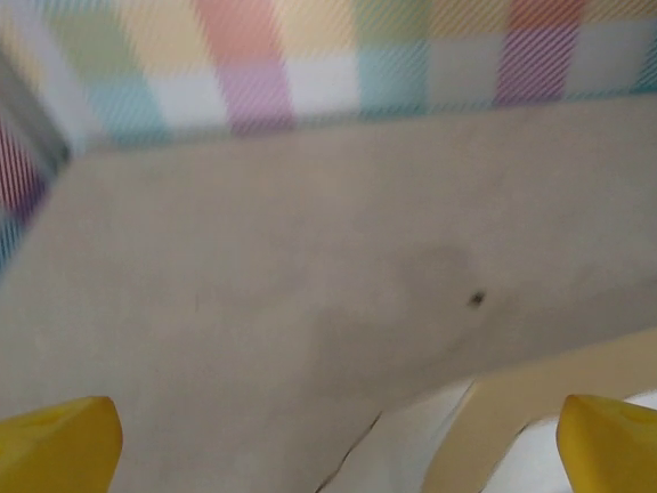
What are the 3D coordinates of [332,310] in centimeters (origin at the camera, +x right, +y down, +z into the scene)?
(0.4, 5.5, 38.4)

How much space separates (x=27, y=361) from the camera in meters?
0.389

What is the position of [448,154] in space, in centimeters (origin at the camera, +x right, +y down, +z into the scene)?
(13.4, -10.2, 49.7)

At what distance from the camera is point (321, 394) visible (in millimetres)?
338

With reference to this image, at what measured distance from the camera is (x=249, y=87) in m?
0.573

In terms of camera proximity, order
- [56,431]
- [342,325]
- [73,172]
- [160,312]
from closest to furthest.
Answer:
[56,431] < [342,325] < [160,312] < [73,172]

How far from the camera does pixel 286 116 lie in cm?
59.7

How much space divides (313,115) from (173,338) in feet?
1.117

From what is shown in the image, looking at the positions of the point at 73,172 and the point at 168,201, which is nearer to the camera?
the point at 168,201

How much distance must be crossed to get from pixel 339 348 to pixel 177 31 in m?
0.411

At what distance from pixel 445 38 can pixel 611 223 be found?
0.285m

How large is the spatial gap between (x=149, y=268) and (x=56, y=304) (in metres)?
0.092

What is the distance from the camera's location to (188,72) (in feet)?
1.827

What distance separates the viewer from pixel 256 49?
53.6cm

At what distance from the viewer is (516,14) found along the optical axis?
0.511 m

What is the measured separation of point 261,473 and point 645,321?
31.2cm

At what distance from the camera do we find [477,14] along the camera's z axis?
51.0 cm

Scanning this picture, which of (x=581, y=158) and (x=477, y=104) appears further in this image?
(x=477, y=104)

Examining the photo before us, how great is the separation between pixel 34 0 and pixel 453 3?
46.4 cm

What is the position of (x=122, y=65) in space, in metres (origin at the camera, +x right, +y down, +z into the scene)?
(-0.252, -0.222, 0.551)

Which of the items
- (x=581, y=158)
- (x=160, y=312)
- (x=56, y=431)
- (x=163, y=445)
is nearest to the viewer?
(x=56, y=431)

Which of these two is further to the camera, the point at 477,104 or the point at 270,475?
the point at 477,104

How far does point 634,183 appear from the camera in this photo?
1.431ft
